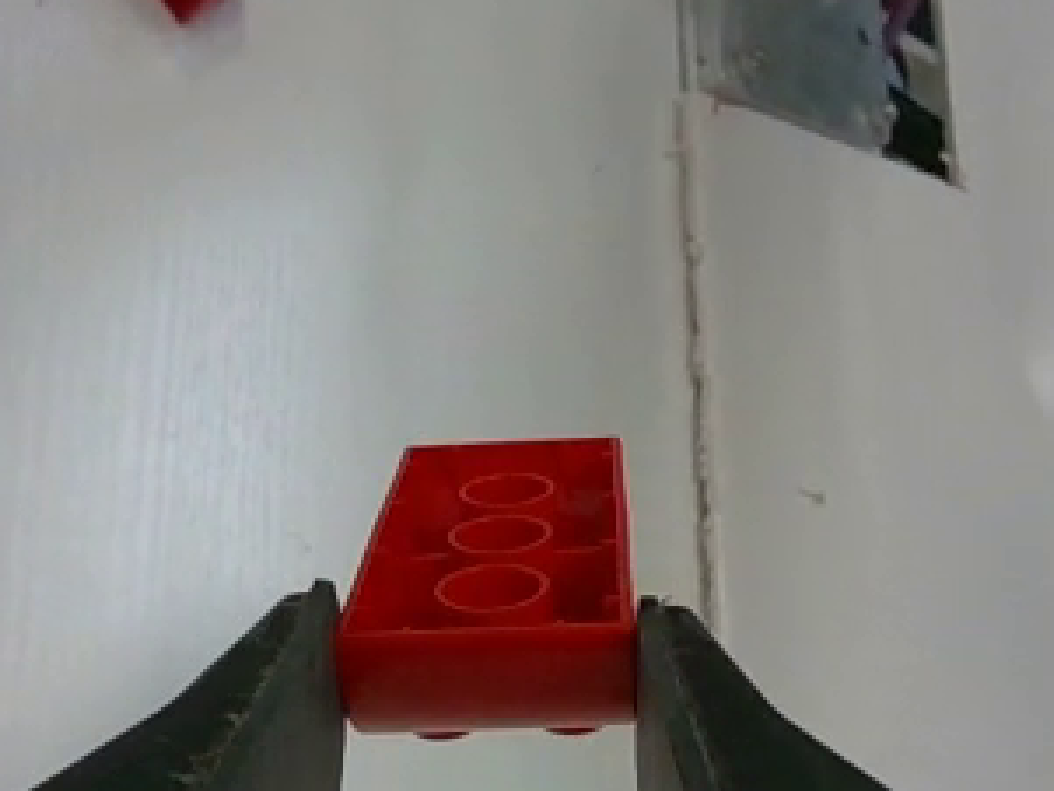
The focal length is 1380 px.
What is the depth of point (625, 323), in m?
0.384
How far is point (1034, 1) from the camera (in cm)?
54.7
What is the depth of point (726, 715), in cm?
10.8
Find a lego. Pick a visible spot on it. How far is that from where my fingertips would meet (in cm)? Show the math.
Where the fingertips would meet: at (490, 638), depth ~ 14.9 cm
Lego: at (488, 614), depth ~ 14.9 cm
Ahead = object depth - fingertip depth = 14.9 - 14.9 = 0.0 cm
Right of the fingertips ~ 0.0 cm
Down from the fingertips ~ -0.3 cm
Total distance = sqrt(ahead**2 + right**2 + down**2) = sqrt(0.0**2 + 0.0**2 + (-0.3)**2) = 0.3 cm
